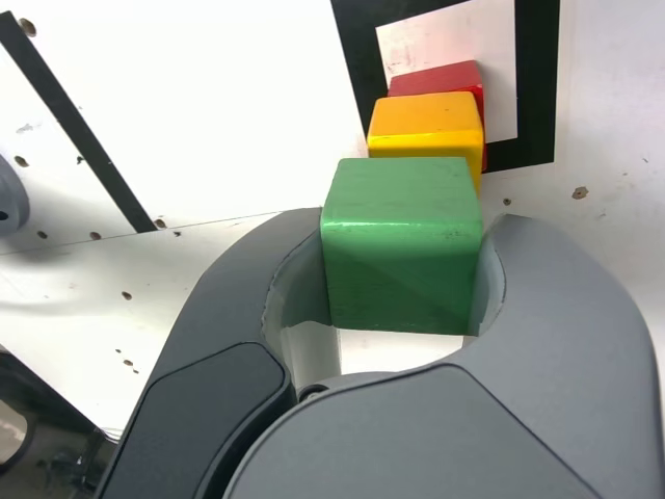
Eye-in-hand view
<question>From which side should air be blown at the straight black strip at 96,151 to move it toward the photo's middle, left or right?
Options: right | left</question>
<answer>left</answer>
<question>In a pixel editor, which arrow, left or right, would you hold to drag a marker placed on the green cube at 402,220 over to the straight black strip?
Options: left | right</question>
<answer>left</answer>
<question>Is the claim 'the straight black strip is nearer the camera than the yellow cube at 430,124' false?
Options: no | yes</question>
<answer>yes</answer>
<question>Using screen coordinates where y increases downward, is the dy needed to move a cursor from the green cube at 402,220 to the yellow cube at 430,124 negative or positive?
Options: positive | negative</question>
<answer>negative</answer>
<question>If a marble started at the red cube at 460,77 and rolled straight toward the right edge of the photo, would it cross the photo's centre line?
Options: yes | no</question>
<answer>no</answer>
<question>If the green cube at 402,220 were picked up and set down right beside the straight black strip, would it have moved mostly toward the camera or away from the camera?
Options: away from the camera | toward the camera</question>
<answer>away from the camera</answer>
